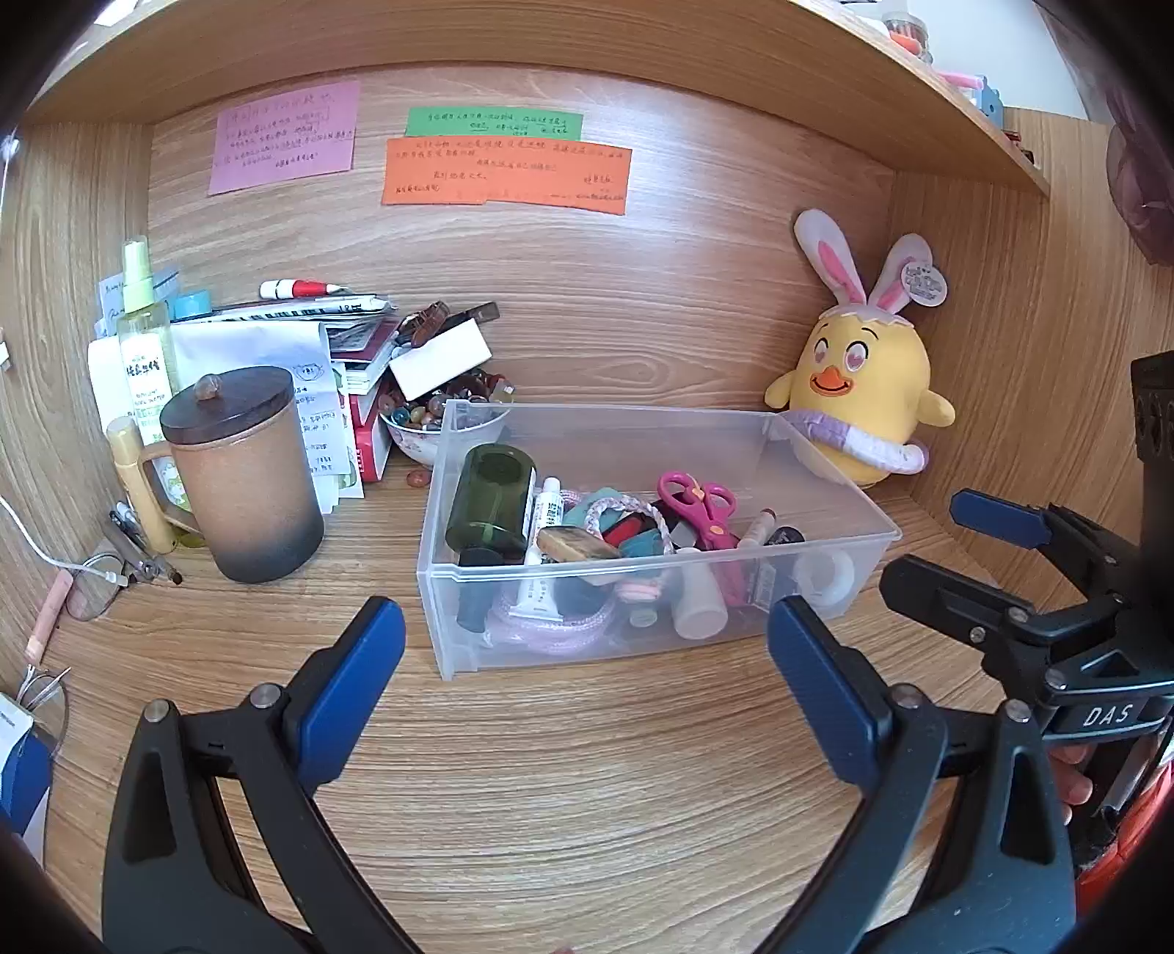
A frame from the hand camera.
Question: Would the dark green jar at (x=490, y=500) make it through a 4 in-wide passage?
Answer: Yes

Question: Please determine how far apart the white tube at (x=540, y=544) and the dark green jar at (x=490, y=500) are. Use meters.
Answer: 0.033 m

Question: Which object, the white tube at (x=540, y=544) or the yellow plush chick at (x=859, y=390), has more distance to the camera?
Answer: The yellow plush chick

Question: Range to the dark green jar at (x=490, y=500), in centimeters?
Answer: 21.7 cm

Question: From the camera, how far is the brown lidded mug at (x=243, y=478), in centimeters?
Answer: 19.0 cm

